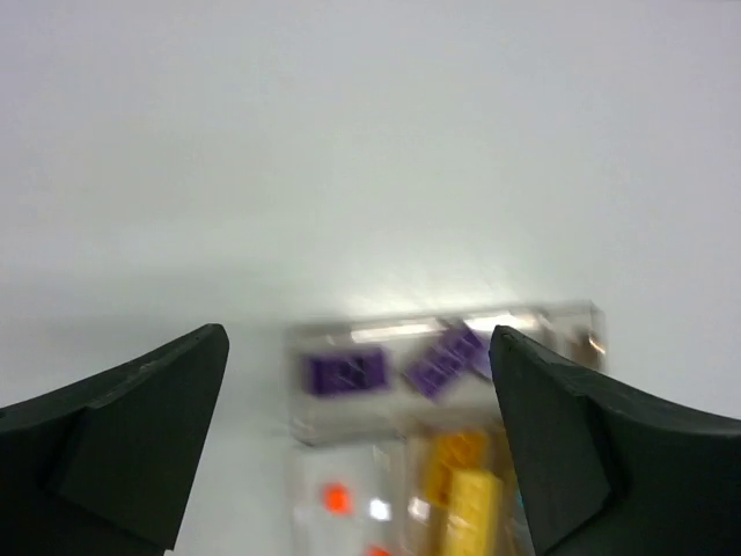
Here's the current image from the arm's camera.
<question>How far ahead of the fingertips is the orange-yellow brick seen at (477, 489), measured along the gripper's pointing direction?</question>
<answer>Roughly 14 mm ahead of the tips.</answer>
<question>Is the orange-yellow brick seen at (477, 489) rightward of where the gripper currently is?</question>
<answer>Yes.</answer>
